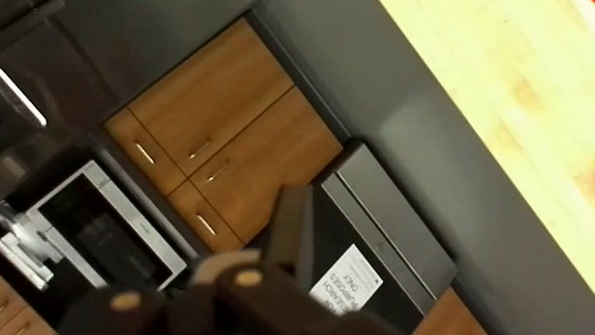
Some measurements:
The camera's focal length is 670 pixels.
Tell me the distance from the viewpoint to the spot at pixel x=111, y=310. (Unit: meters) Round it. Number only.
0.11
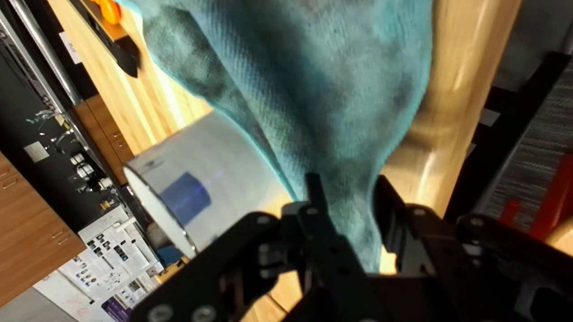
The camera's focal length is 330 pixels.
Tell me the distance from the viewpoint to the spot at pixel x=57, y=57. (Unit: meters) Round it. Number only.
2.11
